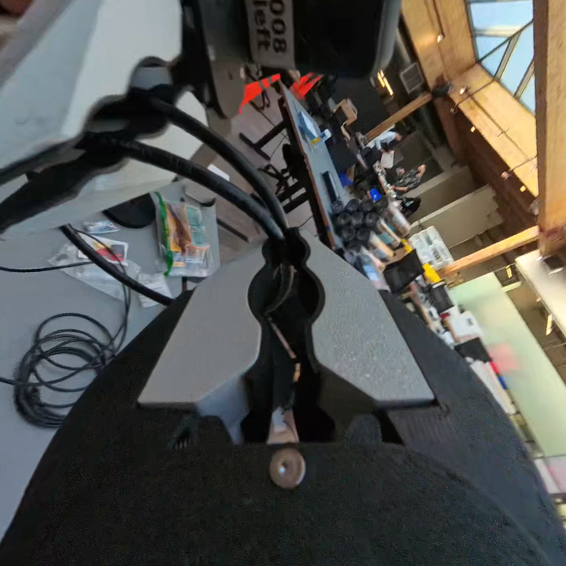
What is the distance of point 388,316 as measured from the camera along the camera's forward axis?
0.281 ft

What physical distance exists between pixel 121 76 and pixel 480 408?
127 mm

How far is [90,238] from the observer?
813mm

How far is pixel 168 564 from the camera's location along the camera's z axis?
0.146ft

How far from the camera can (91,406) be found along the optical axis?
6.7 cm

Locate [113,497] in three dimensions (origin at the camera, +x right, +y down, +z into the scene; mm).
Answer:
(-26, 33, 51)

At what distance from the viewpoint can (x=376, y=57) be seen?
0.135 metres

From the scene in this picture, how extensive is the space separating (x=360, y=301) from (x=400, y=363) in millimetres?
23

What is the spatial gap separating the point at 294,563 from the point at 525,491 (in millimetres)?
40

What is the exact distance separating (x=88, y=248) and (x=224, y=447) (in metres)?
0.227

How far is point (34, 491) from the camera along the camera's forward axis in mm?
56

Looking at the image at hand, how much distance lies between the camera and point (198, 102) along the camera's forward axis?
0.133 meters

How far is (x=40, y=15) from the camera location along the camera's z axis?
0.071 metres

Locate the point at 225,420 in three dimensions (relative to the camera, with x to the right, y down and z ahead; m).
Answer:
(-0.013, 0.031, 0.072)

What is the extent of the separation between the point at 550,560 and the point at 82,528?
0.068 meters

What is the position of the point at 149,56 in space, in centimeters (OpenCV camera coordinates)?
(-4.4, -7.6, 9.6)

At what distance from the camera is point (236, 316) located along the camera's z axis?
0.286 feet
